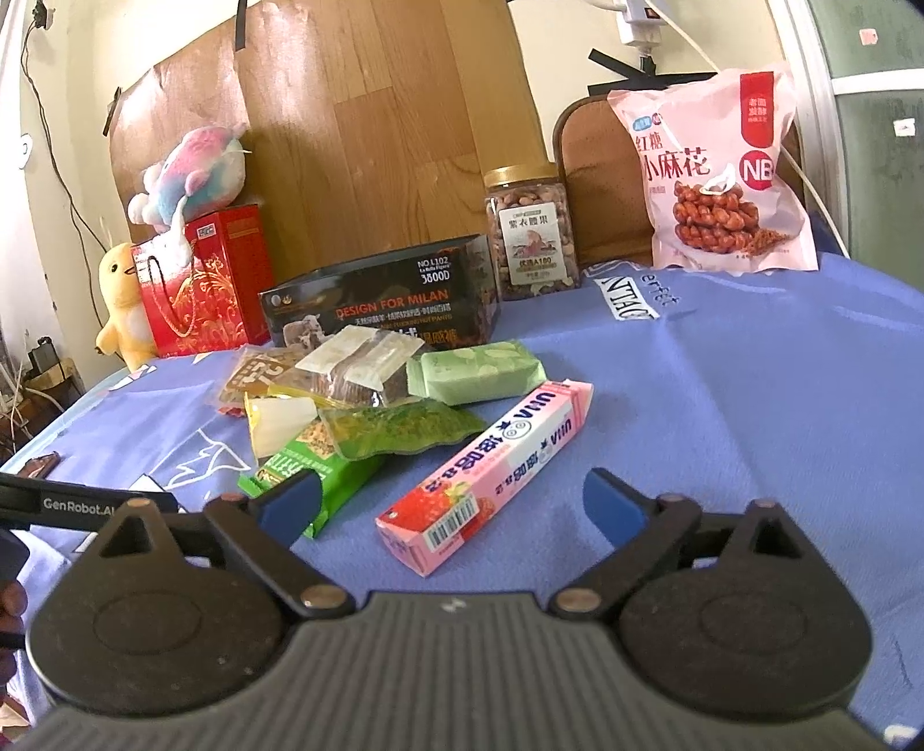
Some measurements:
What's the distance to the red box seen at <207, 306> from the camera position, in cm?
about 53.1 cm

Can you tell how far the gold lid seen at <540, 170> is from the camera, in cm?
about 44.2 cm

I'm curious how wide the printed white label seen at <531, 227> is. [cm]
about 6.4 cm

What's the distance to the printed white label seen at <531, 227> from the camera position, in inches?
about 17.9 in

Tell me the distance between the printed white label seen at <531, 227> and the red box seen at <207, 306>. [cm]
about 44.2 cm

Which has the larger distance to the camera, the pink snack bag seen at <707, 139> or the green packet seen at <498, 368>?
the pink snack bag

